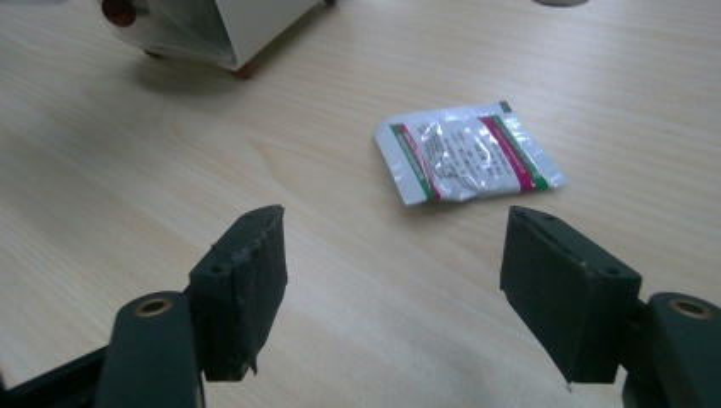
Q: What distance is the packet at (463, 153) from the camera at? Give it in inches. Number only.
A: 7.3
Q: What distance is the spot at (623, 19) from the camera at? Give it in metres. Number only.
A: 0.266
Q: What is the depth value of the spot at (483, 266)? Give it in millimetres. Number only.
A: 159
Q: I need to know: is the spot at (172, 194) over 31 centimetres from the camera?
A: no
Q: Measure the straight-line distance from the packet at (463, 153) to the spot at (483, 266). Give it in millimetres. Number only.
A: 59
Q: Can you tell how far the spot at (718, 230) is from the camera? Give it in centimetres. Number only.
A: 15.9
